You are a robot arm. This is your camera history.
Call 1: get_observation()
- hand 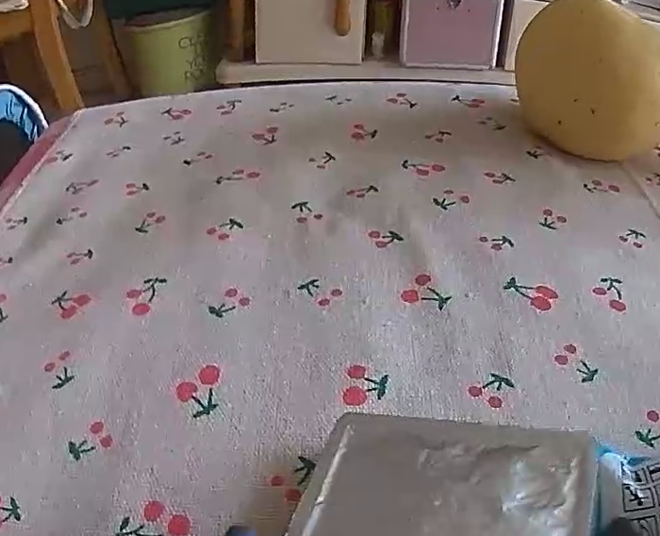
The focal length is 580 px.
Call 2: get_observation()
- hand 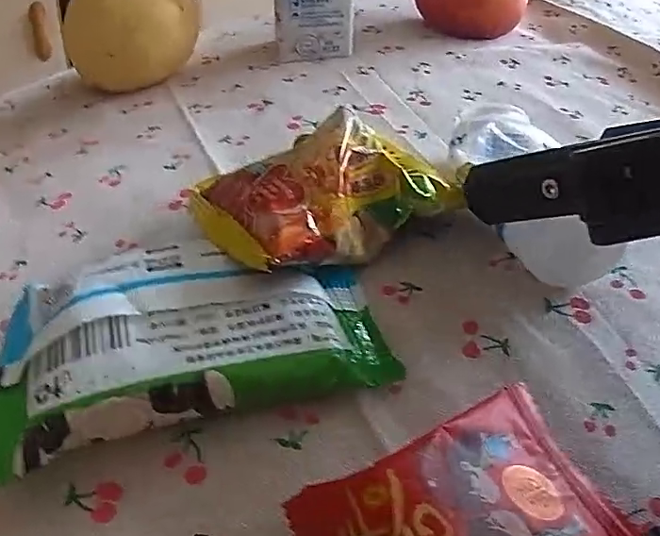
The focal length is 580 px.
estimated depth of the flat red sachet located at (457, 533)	107 mm
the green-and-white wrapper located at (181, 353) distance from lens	146 mm
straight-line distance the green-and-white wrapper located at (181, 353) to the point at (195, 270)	29 mm
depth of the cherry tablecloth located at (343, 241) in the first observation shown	207 mm
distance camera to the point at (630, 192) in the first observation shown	233 mm
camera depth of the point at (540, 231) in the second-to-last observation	210 mm
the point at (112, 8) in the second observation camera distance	284 mm
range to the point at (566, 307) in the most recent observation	181 mm
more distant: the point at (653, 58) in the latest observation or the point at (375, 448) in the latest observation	the point at (653, 58) in the latest observation
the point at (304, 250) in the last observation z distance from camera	160 mm
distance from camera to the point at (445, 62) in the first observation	1243 mm
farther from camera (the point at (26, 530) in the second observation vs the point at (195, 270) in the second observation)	the point at (195, 270) in the second observation
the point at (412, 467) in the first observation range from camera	117 mm
